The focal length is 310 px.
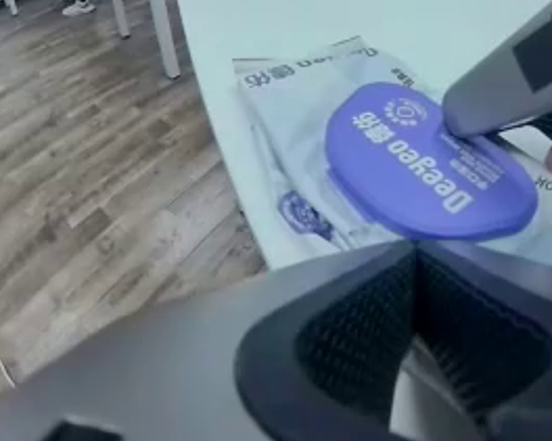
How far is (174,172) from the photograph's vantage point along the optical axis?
124.5 centimetres

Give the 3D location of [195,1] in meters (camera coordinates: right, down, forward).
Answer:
(-0.103, -0.216, 0.296)

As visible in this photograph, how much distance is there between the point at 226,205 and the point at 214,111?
0.955 metres

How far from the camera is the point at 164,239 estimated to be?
1.099 meters

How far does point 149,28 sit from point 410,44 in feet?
7.565

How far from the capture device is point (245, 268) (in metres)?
1.019

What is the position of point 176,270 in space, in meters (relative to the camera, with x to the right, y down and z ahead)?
(-0.292, 0.153, 1.038)

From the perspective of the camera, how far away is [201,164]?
125.5 centimetres

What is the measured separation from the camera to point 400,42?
234mm

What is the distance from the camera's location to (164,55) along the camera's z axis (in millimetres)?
1490

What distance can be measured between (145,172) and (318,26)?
112.9 centimetres

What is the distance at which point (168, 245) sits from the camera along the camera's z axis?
3.560ft

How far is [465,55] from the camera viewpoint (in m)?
0.214

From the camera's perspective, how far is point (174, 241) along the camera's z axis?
1.091m

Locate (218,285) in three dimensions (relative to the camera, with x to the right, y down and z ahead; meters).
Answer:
(-0.164, 0.184, 1.002)
